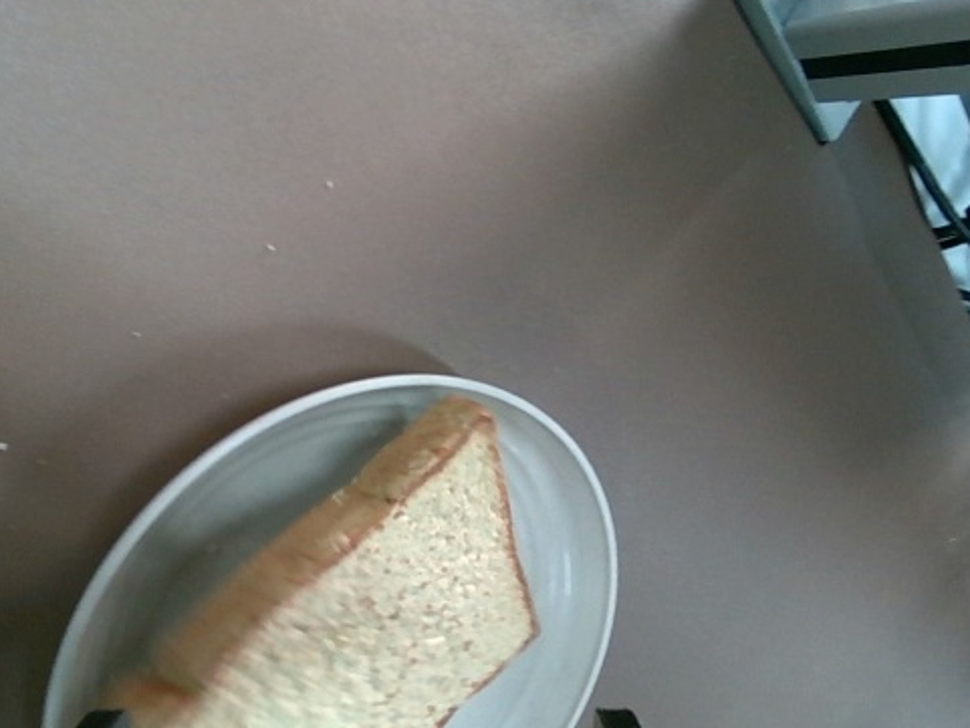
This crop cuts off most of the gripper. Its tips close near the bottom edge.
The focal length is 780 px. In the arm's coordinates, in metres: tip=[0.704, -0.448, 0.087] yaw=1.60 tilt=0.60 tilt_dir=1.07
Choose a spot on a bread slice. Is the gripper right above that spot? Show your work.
Bread slice: pixel (293, 698)
Where the gripper would land: (295, 632)
Offset right in the image: about -0.003 m
Offset up in the image: about -0.018 m
Image right, in the arm's axes = (cos(yaw), sin(yaw)) = (cos(1.60), sin(1.60)) = (-0.029, 1.000)
Image up, in the arm's axes = (-sin(yaw), cos(yaw)) = (-1.000, -0.029)
Move = offset right * image right + offset up * image up = -0.003 * (-0.029, 1.000) + (-0.018) * (-1.000, -0.029) = (0.018, -0.002) m
New position = tip + move = (0.704, -0.448) + (0.018, -0.002) = (0.722, -0.450) m
Length of the move = sqrt(0.018^2 + (-0.002)^2) = 0.018 m
Lined up (within 0.02 m)? 0.018 < 0.02, so yes
